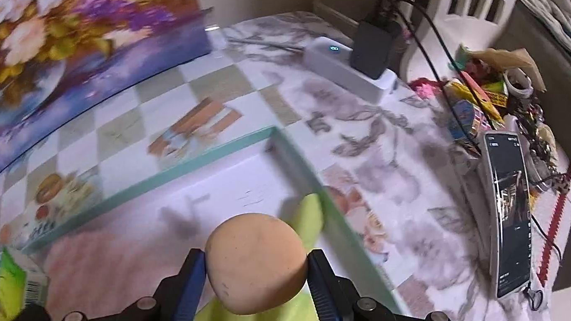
width of the tan sponge ball in scene (centimetres) = 4.6
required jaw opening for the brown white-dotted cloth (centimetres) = no brown white-dotted cloth in this image
